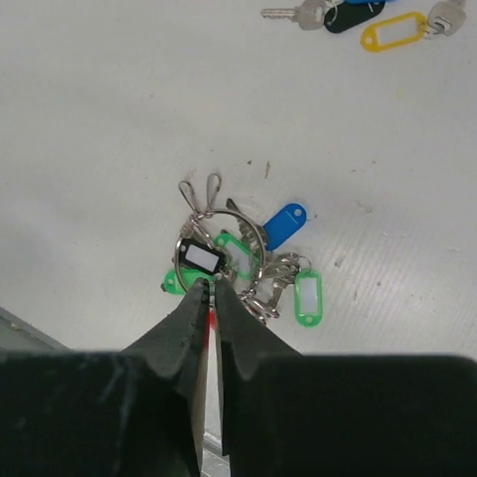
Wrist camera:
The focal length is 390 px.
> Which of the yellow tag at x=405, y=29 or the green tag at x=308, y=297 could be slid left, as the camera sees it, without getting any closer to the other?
the green tag
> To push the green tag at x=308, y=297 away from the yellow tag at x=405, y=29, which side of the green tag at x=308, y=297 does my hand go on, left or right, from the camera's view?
right
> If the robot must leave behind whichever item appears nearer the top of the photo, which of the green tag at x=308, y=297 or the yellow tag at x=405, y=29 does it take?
the green tag
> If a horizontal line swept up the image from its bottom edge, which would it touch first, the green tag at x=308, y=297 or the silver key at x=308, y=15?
the green tag
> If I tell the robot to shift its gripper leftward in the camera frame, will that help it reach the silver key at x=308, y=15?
no
